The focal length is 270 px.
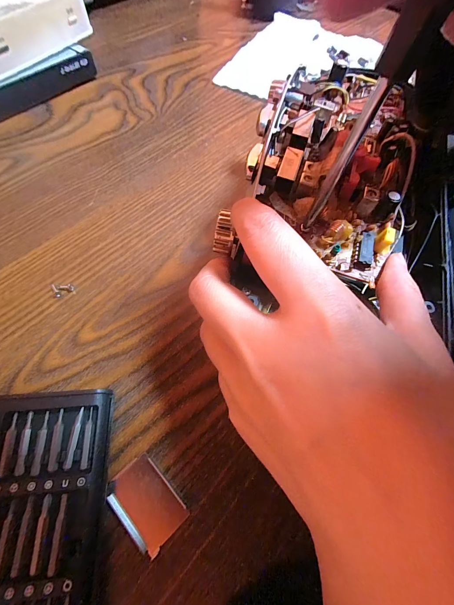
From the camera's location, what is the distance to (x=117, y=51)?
1.041 ft

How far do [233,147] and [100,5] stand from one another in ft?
0.986

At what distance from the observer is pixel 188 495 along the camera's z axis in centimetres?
12.9

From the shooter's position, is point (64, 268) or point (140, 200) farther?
point (140, 200)

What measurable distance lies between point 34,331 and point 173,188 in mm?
145

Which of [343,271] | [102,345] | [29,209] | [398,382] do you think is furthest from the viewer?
[29,209]

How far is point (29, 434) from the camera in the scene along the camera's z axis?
0.125 m

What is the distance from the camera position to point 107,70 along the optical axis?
11.55 inches

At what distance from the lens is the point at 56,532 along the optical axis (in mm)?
111

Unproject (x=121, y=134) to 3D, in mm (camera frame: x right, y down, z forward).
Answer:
(-95, -150, 251)

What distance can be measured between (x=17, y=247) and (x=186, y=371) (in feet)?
0.477

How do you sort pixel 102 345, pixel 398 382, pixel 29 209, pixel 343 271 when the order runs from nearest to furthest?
pixel 398 382 < pixel 343 271 < pixel 102 345 < pixel 29 209

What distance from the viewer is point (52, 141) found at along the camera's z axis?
0.785 ft

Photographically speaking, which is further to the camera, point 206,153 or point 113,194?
point 206,153

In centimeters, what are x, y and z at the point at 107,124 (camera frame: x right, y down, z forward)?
(-11.0, -16.1, 25.6)

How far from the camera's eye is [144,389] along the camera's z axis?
15.2 cm

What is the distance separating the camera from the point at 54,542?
109 mm

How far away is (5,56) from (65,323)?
0.235 m

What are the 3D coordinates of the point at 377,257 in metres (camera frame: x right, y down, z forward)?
(0.070, -0.020, 0.127)

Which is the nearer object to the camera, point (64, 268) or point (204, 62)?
point (64, 268)

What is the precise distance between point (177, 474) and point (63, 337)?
102mm

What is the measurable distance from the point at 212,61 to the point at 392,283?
345 millimetres

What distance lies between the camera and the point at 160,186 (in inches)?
8.86
